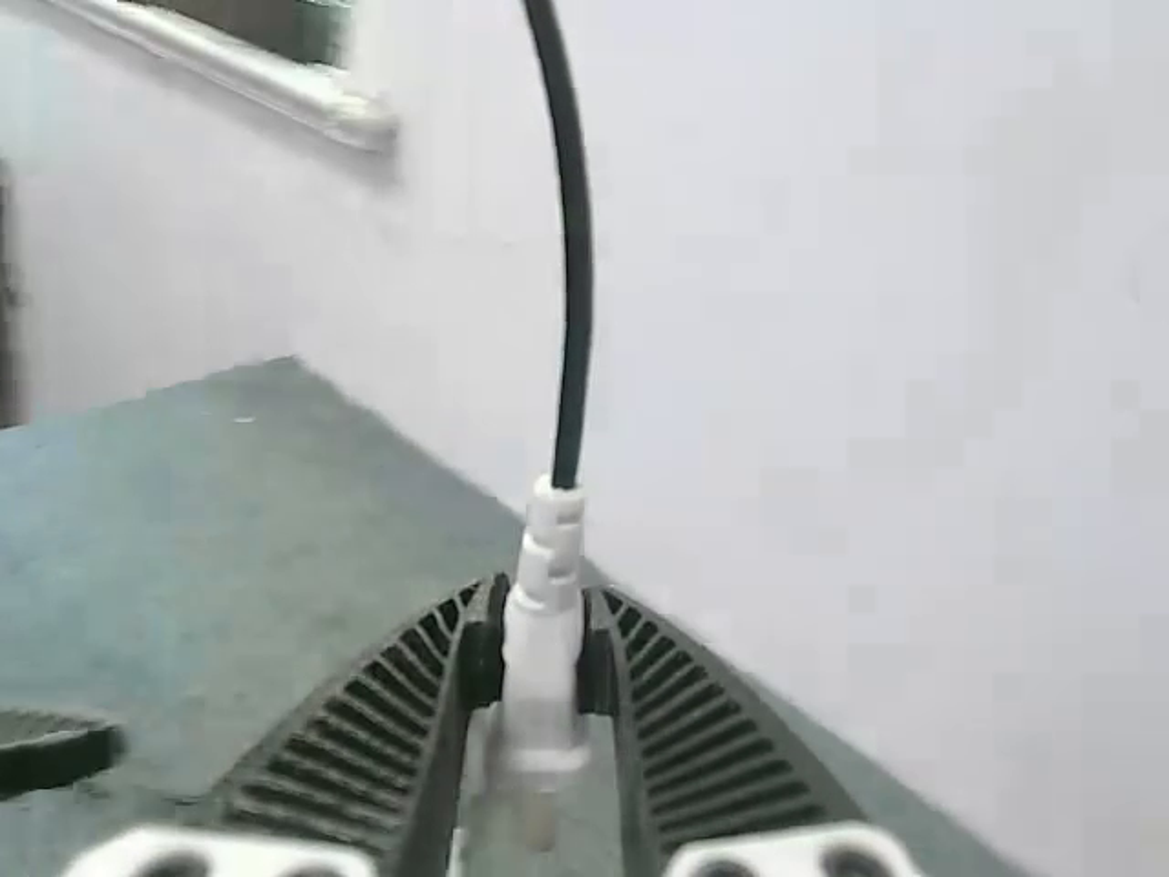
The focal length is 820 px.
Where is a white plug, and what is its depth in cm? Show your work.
Location: (545, 744)
Opposite edges: (504, 663), (575, 662)
Size in pixels = sqrt((575 - 504)^2 + (663 - 662)^2) = 71 px
Real size ≈ 1.0 cm
Depth = focal length * real size / size in pixels = 820 * 1.0 / 71 = 11.5 cm
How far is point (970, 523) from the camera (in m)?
0.469
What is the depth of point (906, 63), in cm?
40.7
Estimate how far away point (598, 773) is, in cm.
48.8
